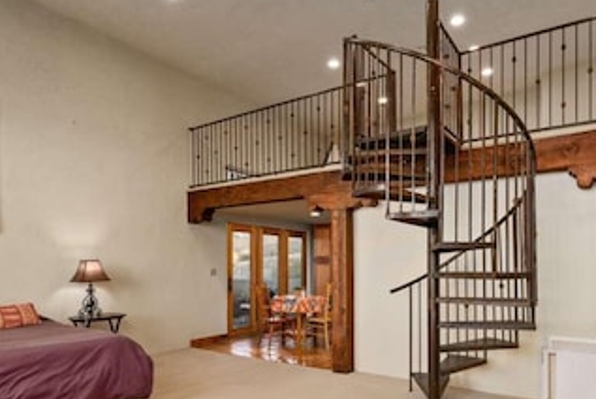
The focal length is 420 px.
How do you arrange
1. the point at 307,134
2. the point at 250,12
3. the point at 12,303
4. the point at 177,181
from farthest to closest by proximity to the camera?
the point at 307,134
the point at 177,181
the point at 250,12
the point at 12,303

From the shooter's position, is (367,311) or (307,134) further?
(307,134)

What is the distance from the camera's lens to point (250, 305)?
7.64 m

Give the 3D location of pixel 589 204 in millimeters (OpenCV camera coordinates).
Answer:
(2683, 71, 3614)

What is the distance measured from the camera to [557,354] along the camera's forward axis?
331 cm

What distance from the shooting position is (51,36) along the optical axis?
223 inches

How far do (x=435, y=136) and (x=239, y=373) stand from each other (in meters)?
3.37

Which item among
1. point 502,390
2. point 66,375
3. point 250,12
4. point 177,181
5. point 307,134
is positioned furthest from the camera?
point 307,134

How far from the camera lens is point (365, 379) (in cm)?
430

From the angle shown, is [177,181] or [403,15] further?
[177,181]

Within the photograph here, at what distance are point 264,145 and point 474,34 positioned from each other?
13.1ft

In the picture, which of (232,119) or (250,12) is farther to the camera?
(232,119)

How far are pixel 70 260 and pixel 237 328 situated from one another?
120 inches

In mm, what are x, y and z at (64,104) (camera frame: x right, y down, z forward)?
(-2811, -1071, 5640)

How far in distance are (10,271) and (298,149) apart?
18.7ft

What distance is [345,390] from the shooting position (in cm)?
392

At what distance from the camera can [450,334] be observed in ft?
14.4

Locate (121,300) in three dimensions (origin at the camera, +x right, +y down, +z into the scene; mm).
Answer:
(-2364, 1444, 5748)

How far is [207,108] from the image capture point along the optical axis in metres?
7.42

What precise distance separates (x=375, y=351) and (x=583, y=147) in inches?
115

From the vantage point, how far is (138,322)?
19.2 feet

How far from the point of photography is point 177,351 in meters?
6.09

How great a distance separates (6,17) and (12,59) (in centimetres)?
45
